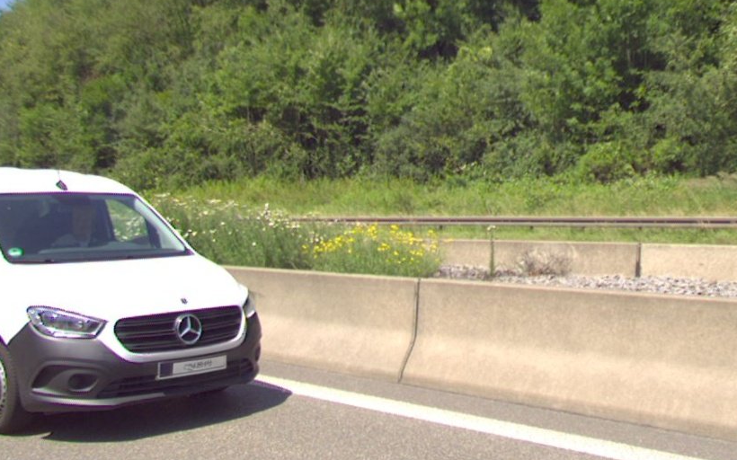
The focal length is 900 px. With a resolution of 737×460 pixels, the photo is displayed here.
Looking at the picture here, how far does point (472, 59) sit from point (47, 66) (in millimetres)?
47291

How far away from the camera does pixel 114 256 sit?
790 cm

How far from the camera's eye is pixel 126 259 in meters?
7.95

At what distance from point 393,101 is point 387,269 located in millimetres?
38623

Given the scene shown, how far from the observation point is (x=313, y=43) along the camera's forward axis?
5073cm

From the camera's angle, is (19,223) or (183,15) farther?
(183,15)

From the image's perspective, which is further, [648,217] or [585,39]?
[585,39]

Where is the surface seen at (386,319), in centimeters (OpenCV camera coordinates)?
(16, 74, 766)

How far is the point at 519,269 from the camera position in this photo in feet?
29.7

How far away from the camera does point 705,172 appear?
32106 mm

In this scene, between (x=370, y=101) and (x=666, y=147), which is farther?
(x=370, y=101)

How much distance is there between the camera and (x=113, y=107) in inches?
2624

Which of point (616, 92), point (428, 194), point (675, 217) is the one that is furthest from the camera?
point (428, 194)

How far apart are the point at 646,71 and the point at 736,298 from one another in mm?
33505

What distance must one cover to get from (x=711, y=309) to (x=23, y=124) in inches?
3103

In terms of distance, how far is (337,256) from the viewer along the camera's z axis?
8478 mm

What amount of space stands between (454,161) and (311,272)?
31.4 metres

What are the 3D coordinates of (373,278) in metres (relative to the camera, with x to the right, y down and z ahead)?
(0.05, 0.40, 7.80)

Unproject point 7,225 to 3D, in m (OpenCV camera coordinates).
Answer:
(-3.43, -0.05, 8.85)

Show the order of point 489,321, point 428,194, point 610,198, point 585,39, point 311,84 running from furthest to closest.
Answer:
point 311,84 → point 428,194 → point 585,39 → point 610,198 → point 489,321

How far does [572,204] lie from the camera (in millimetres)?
32950

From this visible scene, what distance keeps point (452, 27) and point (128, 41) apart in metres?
40.4

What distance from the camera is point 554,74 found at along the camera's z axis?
3768 centimetres
